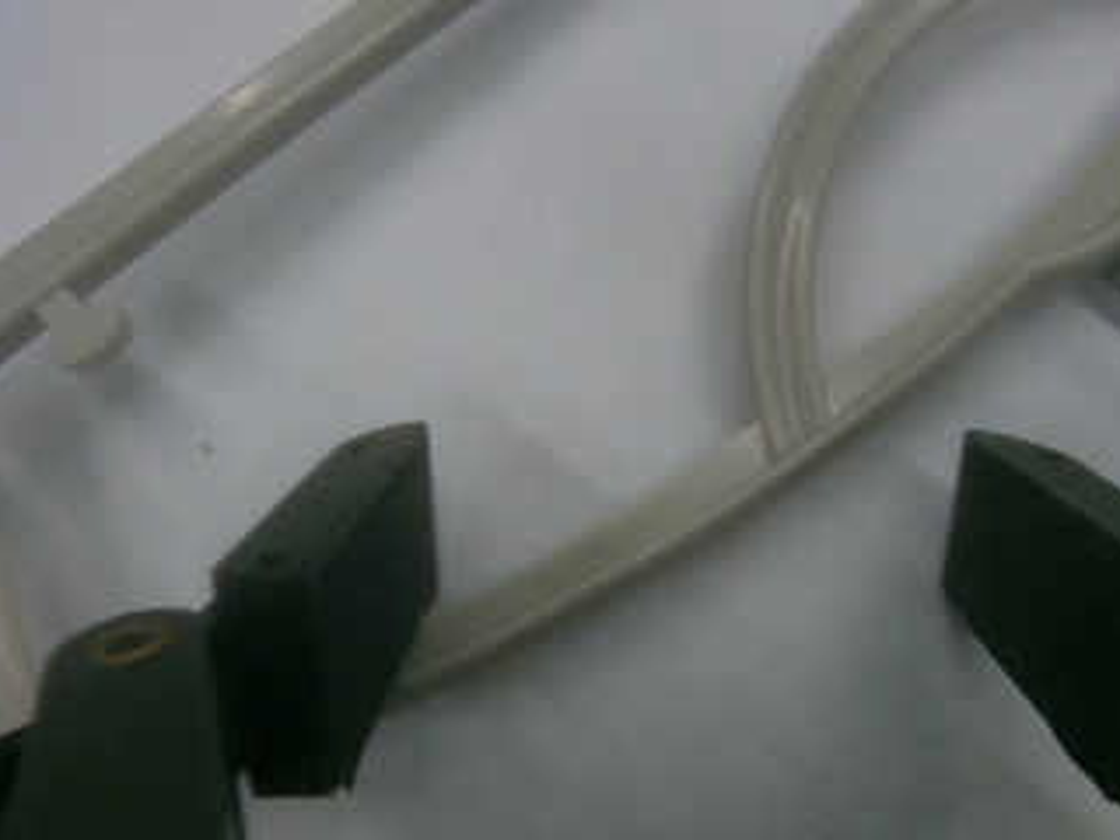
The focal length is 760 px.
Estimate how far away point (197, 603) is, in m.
0.107
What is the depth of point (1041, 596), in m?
0.072
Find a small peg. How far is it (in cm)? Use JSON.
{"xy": [78, 327], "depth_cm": 10.8}
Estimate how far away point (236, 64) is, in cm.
13.1
